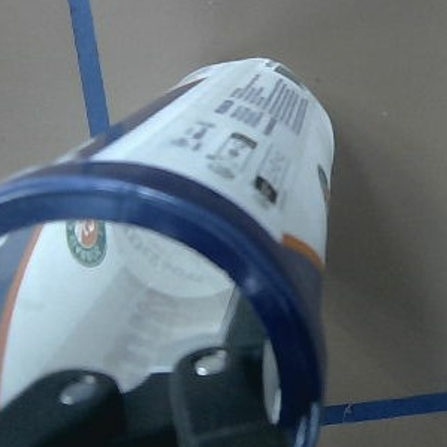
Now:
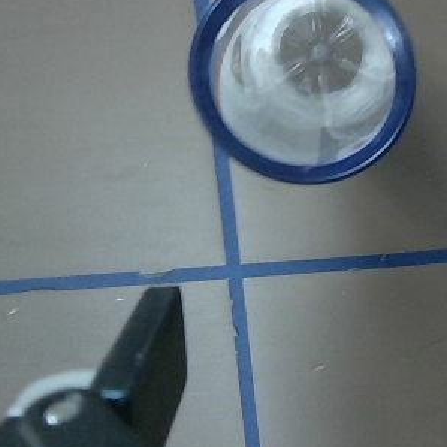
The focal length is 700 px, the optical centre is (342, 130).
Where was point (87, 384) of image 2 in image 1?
on the gripper
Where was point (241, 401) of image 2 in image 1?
out of view
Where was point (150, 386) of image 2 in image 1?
on the gripper
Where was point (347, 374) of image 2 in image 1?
out of view
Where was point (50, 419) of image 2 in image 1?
on the gripper
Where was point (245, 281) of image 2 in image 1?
hidden
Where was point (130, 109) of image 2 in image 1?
out of view
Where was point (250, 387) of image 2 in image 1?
out of view
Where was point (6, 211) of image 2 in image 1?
out of view
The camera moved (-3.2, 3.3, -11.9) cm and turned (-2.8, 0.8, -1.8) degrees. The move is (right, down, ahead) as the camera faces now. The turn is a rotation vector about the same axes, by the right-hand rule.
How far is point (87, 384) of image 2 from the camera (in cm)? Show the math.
Match in image 1: it moves with the camera, so can't triangulate
Depth by eye ≈ 11.0 cm
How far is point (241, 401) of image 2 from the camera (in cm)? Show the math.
Match in image 1: out of view, so can't triangulate
Depth by eye ≈ 48.6 cm
